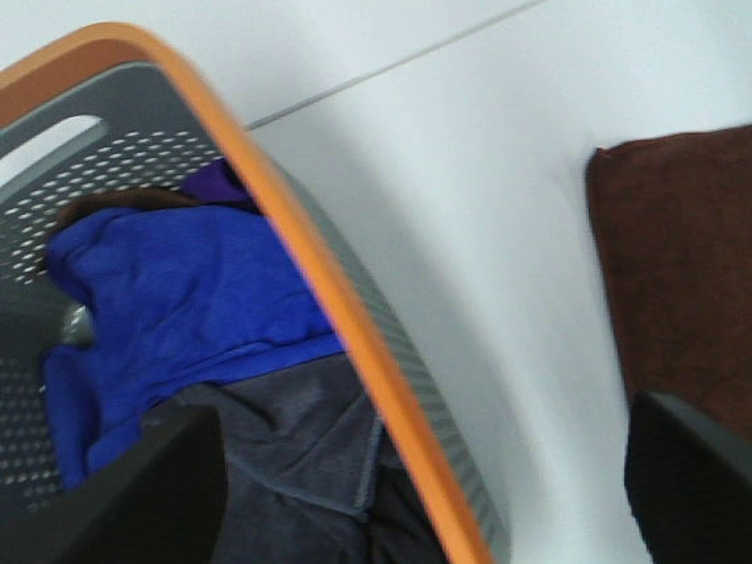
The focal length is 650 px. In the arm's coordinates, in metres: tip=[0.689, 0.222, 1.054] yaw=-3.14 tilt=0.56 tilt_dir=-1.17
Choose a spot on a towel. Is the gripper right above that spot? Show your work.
Towel: pixel (738, 264)
Spot straight below the gripper: (524, 394)
Offset right in the image ≈ 0.135 m
Offset up in the image ≈ 0.086 m
Image right, in the arm's axes = (cos(yaw), sin(yaw)) = (cos(-3.14), sin(-3.14)) = (-1.000, -0.002)
Image up, in the arm's axes = (-sin(yaw), cos(yaw)) = (0.002, -1.000)
Move = offset right · image right + offset up · image up = 0.135 · (-1.000, -0.002) + 0.086 · (0.002, -1.000) = (-0.135, -0.086) m
Target = tip + move = (0.689, 0.222) + (-0.135, -0.086) = (0.554, 0.136) m
Distance to move = √((-0.135)² + (-0.086)²) = 0.160 m
Lined up (within 0.02 m)? 0.160 ≥ 0.02, so no
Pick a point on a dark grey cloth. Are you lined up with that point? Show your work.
Dark grey cloth: pixel (291, 488)
Spot straight below the gripper: (524, 394)
Offset right in the image ≈ -0.137 m
Offset up in the image ≈ -0.057 m
Image right, in the arm's axes = (cos(yaw), sin(yaw)) = (cos(-3.14), sin(-3.14)) = (-1.000, -0.002)
Image up, in the arm's axes = (-sin(yaw), cos(yaw)) = (0.002, -1.000)
Move = offset right · image right + offset up · image up = -0.137 · (-1.000, -0.002) + (-0.057) · (0.002, -1.000) = (0.137, 0.057) m
Target = tip + move = (0.689, 0.222) + (0.137, 0.057) = (0.826, 0.279) m
Distance to move = √(0.137² + 0.057²) = 0.148 m
Lined up (within 0.02 m)? 0.148 ≥ 0.02, so no
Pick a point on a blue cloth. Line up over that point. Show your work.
Blue cloth: pixel (173, 290)
Spot straight below the gripper: (524, 394)
Offset right in the image ≈ -0.231 m
Offset up in the image ≈ 0.065 m
Image right, in the arm's axes = (cos(yaw), sin(yaw)) = (cos(-3.14), sin(-3.14)) = (-1.000, -0.002)
Image up, in the arm's axes = (-sin(yaw), cos(yaw)) = (0.002, -1.000)
Move = offset right · image right + offset up · image up = -0.231 · (-1.000, -0.002) + 0.065 · (0.002, -1.000) = (0.231, -0.065) m
Target = tip + move = (0.689, 0.222) + (0.231, -0.065) = (0.920, 0.157) m
Distance to move = √(0.231² + (-0.065)²) = 0.240 m
Lined up before moving (within 0.02 m)? 0.240 ≥ 0.02, so no
